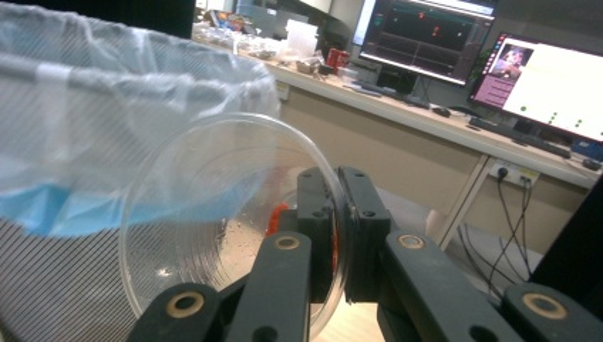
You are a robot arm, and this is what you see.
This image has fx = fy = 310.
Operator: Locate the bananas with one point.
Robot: no bananas in this image
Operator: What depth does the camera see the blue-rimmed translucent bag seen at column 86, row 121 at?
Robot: around 14.2 centimetres
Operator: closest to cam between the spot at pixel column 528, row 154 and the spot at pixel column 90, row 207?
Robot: the spot at pixel column 90, row 207
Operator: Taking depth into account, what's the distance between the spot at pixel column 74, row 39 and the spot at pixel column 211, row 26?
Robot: around 164.0 centimetres
